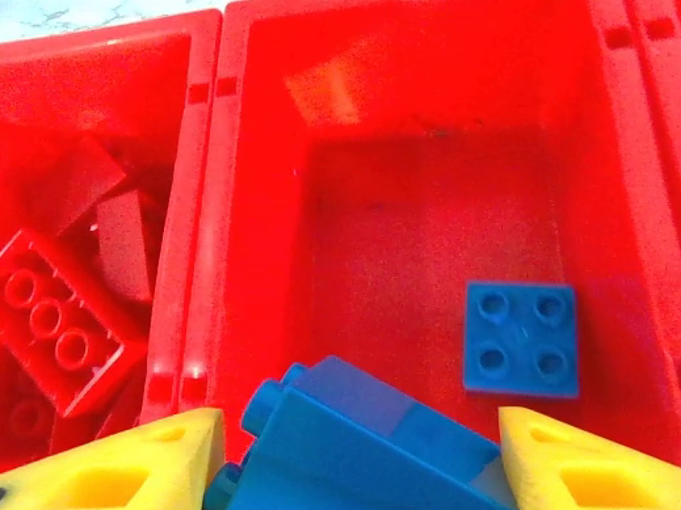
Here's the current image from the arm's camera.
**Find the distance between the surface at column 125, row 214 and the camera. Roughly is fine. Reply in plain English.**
8 inches or so.

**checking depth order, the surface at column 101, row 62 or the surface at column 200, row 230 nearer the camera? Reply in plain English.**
The surface at column 200, row 230 is in front.

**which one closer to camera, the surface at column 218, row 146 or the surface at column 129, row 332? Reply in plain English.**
The surface at column 218, row 146 is in front.

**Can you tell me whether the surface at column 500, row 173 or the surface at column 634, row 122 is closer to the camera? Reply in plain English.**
Closer: the surface at column 634, row 122

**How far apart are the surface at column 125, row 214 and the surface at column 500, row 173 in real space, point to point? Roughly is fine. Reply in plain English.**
Around 6 inches, point to point.

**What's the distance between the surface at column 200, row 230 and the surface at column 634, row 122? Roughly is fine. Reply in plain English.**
Around 5 inches, point to point.

